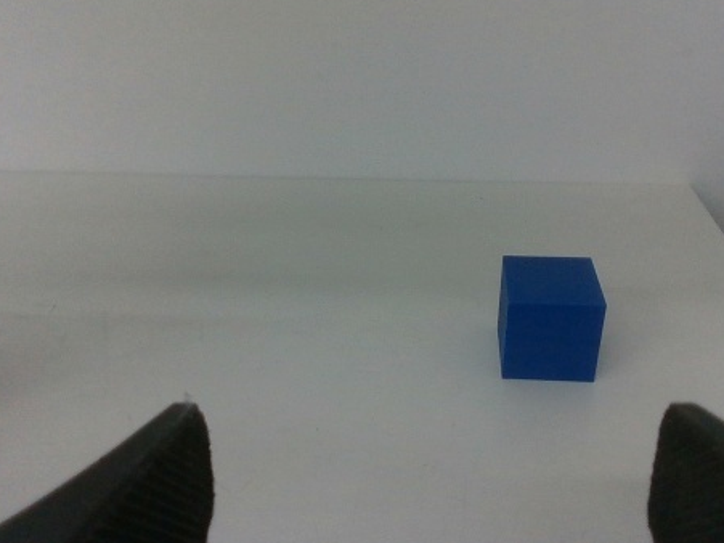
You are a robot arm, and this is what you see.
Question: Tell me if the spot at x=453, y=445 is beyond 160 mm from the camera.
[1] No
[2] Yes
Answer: [2]

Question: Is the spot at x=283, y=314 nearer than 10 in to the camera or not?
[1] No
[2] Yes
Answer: [1]

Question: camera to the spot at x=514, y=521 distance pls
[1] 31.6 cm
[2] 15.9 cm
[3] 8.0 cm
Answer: [1]

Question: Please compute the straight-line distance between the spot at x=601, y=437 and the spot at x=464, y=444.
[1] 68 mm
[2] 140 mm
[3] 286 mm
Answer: [1]

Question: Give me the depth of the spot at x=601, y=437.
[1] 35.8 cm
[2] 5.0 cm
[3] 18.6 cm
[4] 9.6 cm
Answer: [1]

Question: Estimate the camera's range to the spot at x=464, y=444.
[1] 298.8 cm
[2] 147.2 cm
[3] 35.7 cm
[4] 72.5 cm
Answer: [3]

